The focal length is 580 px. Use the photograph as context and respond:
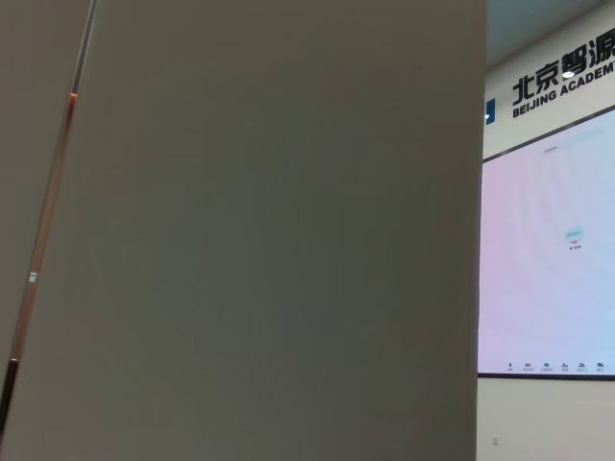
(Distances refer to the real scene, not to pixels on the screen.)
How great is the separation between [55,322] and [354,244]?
0.254 m

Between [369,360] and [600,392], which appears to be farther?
[600,392]

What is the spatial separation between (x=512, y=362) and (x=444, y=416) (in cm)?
546.3

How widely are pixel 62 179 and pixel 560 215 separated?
545.8cm

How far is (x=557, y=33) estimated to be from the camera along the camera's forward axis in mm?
5817

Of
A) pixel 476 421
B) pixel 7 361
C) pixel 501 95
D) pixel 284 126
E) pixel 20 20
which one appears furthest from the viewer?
pixel 501 95

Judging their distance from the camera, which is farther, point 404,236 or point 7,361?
point 404,236

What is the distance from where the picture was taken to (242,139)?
489mm

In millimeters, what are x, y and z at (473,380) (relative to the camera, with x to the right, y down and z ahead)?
(155, 145, 572)

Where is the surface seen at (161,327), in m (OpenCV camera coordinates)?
(-0.113, 0.071, 0.432)

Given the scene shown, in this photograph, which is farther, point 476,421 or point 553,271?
point 553,271

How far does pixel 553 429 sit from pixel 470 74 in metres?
5.057

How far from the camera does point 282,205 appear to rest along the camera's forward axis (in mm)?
498

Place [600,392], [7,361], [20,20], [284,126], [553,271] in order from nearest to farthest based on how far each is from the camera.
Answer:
[7,361], [20,20], [284,126], [600,392], [553,271]

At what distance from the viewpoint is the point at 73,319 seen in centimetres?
40.3

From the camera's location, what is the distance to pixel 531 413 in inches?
206.14

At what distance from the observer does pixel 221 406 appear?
446 mm

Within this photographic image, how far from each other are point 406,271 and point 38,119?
33.6cm

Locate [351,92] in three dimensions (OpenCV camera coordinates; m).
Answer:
(0.035, -0.133, 0.553)

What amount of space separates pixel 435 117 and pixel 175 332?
0.342 meters

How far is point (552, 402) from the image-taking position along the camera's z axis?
16.675ft

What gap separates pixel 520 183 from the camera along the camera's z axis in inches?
229.38

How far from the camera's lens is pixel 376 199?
55.0 cm
